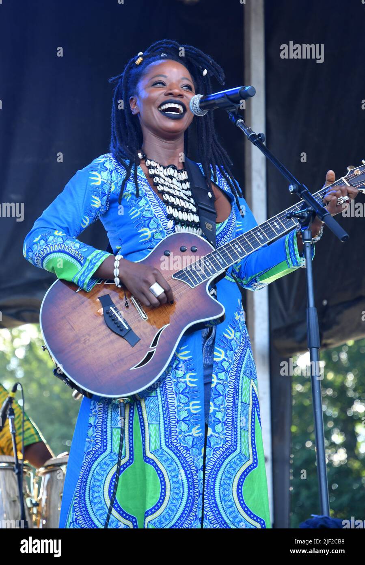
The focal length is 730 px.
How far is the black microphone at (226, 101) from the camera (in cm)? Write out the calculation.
Edge pixels: (189, 106), (255, 93)
True span across the view ≈ 25.5 cm
Span in pixels = sqrt((255 - 189)^2 + (106 - 93)^2) = 67 px
Distance = focal length * true span / span in pixels = 730 * 25.5 / 67 = 277.8 cm
